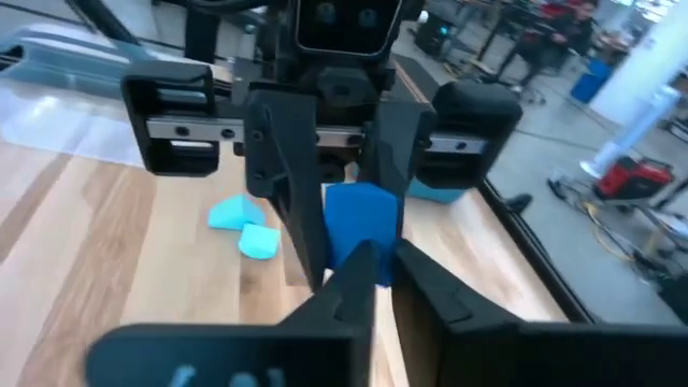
Relative to the camera, point 599,75 sits at a depth of 450.4 cm.
The distance between the lens and point 515,176 is 286.7 cm.
Behind point 197,372, at a greater camera distance, sits point 100,96, by 42.2 cm.
Point 337,31 has a depth from the camera of 16.1 cm.
Along the camera's viewing axis, point 39,122 is 38.9 cm out.
From the viewpoint of this photo, point 423,216 is 50.4 cm away.
